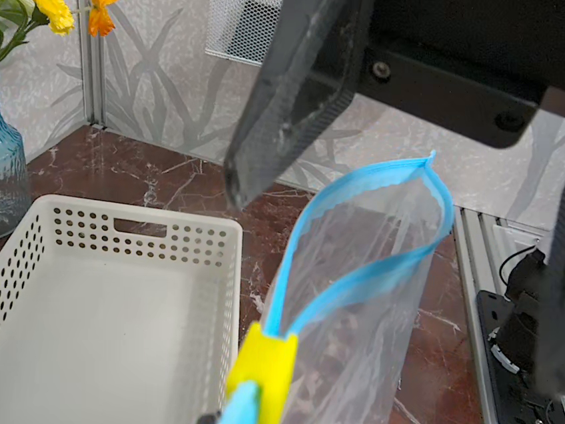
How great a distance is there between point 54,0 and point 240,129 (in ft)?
1.671

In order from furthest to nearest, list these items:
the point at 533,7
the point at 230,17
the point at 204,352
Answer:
the point at 230,17 → the point at 204,352 → the point at 533,7

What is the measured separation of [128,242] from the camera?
1.857 feet

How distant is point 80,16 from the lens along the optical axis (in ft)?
2.606

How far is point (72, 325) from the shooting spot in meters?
0.484

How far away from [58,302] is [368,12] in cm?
49.4

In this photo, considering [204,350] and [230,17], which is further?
[230,17]

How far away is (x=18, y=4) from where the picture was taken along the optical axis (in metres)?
0.493

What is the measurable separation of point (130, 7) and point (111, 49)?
9.3 cm

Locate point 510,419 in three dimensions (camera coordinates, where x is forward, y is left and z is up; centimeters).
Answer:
(51.7, -23.2, -20.1)

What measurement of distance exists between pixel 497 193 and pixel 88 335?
0.706 m

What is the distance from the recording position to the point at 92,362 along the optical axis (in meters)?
0.458

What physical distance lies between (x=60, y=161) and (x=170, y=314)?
1.240 feet

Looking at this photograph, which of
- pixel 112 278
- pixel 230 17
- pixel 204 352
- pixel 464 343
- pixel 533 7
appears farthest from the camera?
pixel 230 17

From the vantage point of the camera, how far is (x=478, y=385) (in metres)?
0.558

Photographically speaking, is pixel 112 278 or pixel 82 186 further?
pixel 82 186

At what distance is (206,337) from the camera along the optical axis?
1.704 ft

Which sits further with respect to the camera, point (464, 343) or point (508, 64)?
point (464, 343)

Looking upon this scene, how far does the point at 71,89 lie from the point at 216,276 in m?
0.518

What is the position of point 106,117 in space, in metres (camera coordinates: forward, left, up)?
(0.916, 0.382, 0.192)

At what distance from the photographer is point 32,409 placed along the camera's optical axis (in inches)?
16.06

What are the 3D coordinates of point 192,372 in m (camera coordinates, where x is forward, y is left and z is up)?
(0.482, 0.099, -0.159)

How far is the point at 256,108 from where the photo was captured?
94mm
